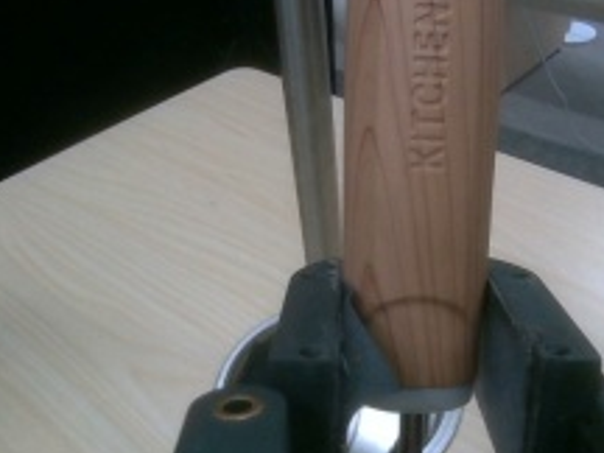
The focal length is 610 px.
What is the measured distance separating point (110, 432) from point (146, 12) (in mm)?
1199

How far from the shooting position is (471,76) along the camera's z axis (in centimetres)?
9.0

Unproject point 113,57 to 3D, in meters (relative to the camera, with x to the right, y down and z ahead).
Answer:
(-0.395, -0.356, 1.352)

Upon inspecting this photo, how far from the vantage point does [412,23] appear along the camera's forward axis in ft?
0.290

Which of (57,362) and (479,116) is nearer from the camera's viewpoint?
(479,116)

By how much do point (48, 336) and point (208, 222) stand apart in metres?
0.147

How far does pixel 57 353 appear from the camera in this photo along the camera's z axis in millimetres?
406

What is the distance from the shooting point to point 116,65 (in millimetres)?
1362

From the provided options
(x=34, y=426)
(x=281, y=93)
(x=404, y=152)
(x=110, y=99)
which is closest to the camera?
(x=404, y=152)

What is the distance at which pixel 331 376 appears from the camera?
0.075 m

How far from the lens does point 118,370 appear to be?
0.389 m

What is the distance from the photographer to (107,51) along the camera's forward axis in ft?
4.380

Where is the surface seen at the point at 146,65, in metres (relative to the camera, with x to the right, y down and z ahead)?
(-0.343, -0.358, 1.424)

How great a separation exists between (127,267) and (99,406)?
0.125 metres

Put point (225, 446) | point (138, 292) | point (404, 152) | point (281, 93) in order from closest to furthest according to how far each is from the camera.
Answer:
1. point (225, 446)
2. point (404, 152)
3. point (138, 292)
4. point (281, 93)

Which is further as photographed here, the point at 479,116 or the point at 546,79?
the point at 546,79

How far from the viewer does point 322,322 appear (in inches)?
3.36

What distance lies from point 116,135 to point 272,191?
0.194m

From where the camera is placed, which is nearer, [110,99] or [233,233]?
[233,233]

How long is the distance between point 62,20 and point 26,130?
22.2cm

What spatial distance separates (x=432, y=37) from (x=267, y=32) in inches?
58.36

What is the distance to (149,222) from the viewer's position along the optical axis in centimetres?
50.7

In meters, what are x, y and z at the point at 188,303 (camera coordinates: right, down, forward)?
(-0.078, 0.054, 0.430)
